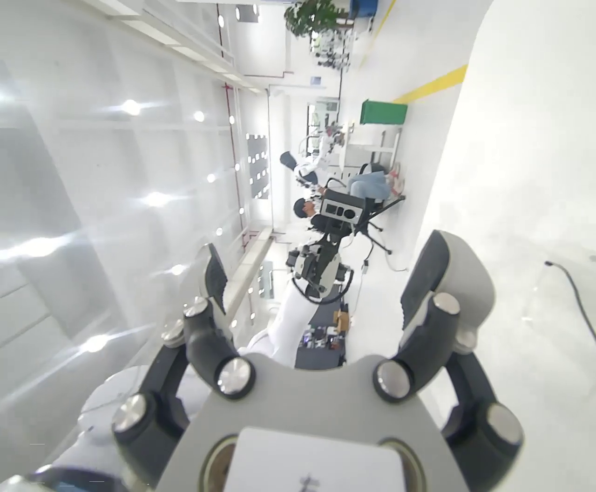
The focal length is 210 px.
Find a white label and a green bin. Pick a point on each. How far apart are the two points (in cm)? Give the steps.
White label: pixel (270, 460), depth ≈ 4.4 cm
Green bin: pixel (382, 113), depth ≈ 222.5 cm
Difference across the image ≈ 149.2 cm
Depth difference = 222.5 − 4.4 = 218.1 cm
Distance = √(difference across the image² + depth difference²) = √(149.2² + 218.1²) = 264.3 cm
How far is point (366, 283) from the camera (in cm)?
343.5
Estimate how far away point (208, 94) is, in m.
4.89
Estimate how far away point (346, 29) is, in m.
4.08
